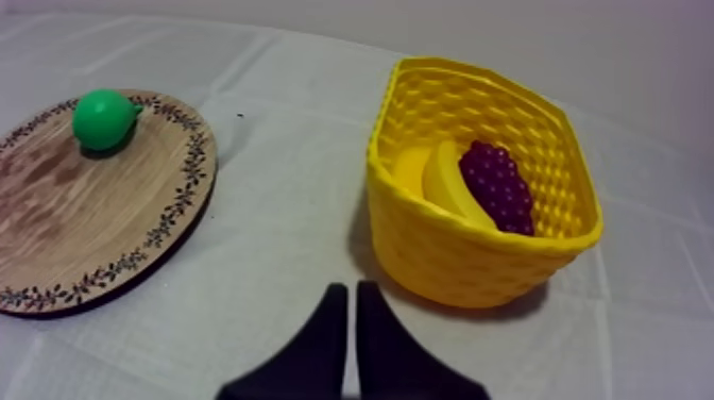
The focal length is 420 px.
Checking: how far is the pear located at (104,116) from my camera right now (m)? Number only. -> 0.324
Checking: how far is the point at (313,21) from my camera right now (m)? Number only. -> 0.613
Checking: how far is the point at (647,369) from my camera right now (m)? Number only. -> 0.289
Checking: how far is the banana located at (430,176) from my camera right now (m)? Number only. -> 0.383
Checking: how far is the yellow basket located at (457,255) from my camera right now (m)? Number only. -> 0.252
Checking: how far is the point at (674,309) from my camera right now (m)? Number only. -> 0.343
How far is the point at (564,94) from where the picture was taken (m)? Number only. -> 0.611
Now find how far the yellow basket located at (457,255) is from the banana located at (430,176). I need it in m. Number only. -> 0.143
